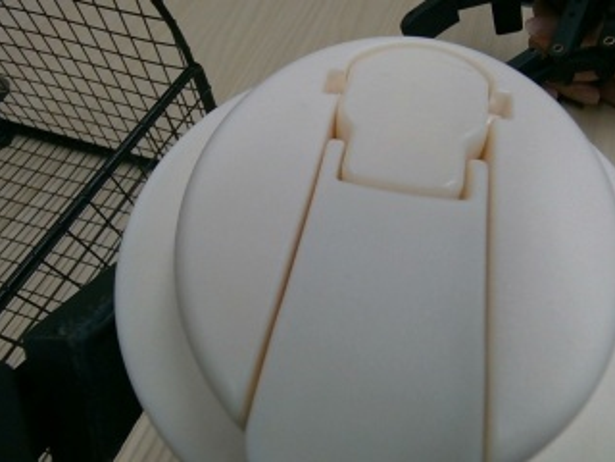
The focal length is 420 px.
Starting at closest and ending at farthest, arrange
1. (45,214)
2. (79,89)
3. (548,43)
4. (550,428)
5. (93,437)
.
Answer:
(550,428)
(93,437)
(548,43)
(45,214)
(79,89)

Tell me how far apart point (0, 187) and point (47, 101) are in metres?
0.089

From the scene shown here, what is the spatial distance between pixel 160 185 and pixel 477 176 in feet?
0.180

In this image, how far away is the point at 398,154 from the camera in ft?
0.213

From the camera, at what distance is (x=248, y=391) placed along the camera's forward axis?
5.2 cm

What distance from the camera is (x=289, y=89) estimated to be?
0.075 meters

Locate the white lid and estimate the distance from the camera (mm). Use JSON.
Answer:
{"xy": [398, 251], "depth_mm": 57}

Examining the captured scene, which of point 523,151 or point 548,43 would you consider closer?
point 523,151

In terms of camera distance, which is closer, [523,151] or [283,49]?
[523,151]

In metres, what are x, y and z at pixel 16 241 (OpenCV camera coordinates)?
(-0.186, 0.007, 0.278)

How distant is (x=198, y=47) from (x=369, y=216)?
367mm

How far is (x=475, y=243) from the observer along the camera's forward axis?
0.186 ft

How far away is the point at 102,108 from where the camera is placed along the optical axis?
339 millimetres

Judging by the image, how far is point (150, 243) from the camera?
0.071 meters

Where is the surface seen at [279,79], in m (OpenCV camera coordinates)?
(-0.005, -0.028, 0.077)

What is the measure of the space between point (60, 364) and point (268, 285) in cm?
3.4

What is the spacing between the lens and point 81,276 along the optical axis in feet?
0.854

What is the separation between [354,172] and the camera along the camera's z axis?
64mm
